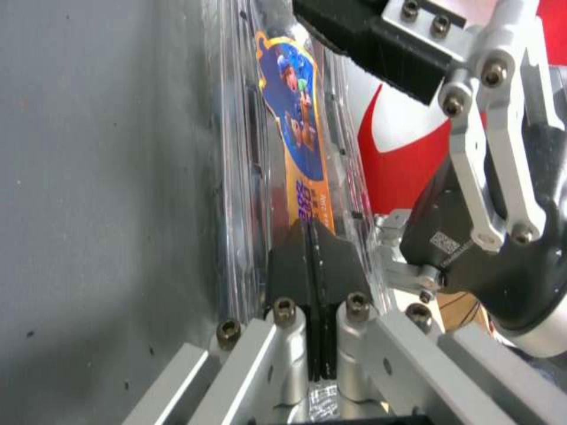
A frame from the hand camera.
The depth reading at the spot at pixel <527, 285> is 11.6 cm.
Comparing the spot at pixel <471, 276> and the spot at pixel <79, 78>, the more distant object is the spot at pixel <471, 276>.
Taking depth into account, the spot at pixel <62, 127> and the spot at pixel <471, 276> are 17.5 cm apart.
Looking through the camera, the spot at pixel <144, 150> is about 12.0 cm away.
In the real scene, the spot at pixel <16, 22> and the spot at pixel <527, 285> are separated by 19.9 cm, point to point.
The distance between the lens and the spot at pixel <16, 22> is 9.3 cm.
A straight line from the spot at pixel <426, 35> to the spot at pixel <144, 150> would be 11.0 cm long.
